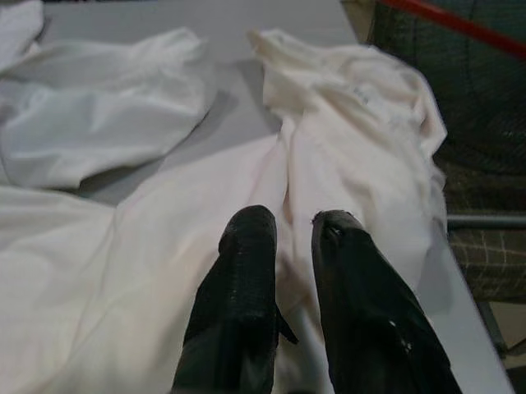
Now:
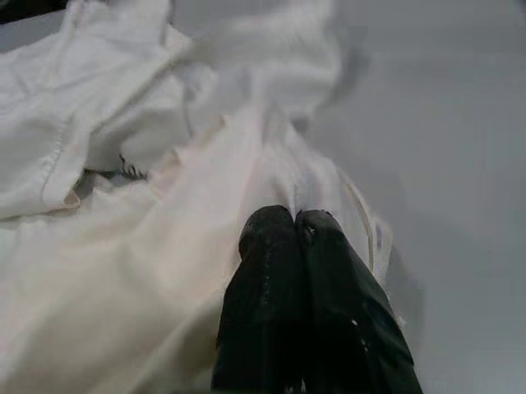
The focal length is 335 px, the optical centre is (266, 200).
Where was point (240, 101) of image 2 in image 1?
[81, 132]
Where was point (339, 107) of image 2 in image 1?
[201, 145]
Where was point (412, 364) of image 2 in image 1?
on the gripper
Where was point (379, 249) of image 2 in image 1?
hidden
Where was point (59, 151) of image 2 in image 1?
out of view
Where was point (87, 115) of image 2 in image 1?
out of view
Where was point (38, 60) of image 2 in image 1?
out of view
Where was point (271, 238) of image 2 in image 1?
on the gripper
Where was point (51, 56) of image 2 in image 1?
out of view
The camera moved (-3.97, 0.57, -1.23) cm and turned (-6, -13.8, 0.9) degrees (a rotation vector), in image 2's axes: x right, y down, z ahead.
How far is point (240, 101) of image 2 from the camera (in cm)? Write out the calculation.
Same point in image 1: (81, 132)
Lens distortion: small
Without the rotation = (81, 132) rotated by (6, 13.8, -0.9) degrees = (171, 105)
Shift in x = 171 - 240 = -69 px
Pixels from centre = 171 - 266 = -95 px
Depth = (focal length * move right - pixels from centre * move ahead) / shift = (335 * (-3.97) - (-95) * (-1.23)) / (-69) = (-1329.95 - 116.85) / (-69) = -1446.8 / (-69) = 21.0 cm
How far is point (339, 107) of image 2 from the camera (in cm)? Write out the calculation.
Same point in image 1: (201, 145)
Lens distortion: small
Without the rotation = (201, 145) rotated by (6, 13.8, -0.9) degrees = (281, 110)
Shift in x = 281 - 339 = -58 px
Pixels from centre = 281 - 266 = 15 px
Depth = (focal length * move right - pixels from centre * move ahead) / shift = (335 * (-3.97) - 15 * (-1.23)) / (-58) = (-1329.95 - (-18.45)) / (-58) = -1311.5 / (-58) = 22.6 cm
